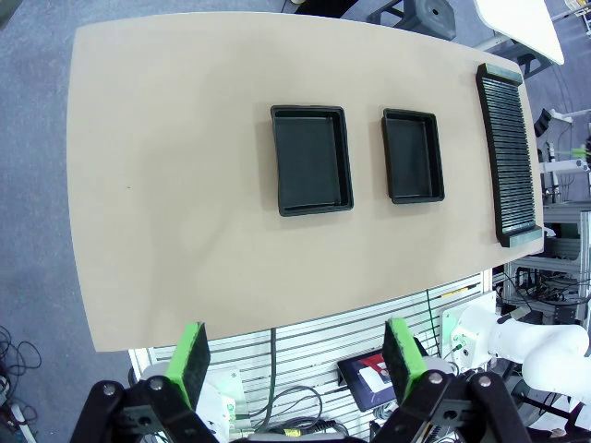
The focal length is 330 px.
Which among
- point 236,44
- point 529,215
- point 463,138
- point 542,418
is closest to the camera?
point 236,44

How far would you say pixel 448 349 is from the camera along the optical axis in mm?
876

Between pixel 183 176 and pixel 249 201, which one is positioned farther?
pixel 249 201

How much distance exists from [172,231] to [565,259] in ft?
6.666

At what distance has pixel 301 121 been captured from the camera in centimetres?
58.5

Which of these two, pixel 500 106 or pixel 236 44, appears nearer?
pixel 236 44

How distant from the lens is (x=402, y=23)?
4.437ft

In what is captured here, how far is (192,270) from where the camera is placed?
1.756 feet

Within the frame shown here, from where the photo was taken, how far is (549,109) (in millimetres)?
2312

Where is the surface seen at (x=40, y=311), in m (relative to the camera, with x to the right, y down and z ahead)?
(-1.151, 0.386, 1.138)

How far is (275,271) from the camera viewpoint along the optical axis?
58.1cm

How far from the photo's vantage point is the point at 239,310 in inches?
22.16

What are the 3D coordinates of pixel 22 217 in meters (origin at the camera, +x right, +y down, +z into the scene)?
(-1.203, -0.036, 1.102)

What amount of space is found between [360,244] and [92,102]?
557 mm

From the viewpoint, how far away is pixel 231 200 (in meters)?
0.552

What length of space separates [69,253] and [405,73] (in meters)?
1.394

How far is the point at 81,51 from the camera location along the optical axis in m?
0.448

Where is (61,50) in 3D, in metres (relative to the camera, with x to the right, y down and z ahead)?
(-1.092, -0.814, 1.104)

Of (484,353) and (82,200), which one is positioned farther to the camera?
(484,353)

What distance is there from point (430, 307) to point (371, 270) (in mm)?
341

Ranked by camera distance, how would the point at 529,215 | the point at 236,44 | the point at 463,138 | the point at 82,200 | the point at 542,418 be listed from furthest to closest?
the point at 542,418
the point at 529,215
the point at 463,138
the point at 236,44
the point at 82,200

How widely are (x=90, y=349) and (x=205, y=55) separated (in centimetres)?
133.8

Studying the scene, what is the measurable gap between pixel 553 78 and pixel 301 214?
3472 millimetres
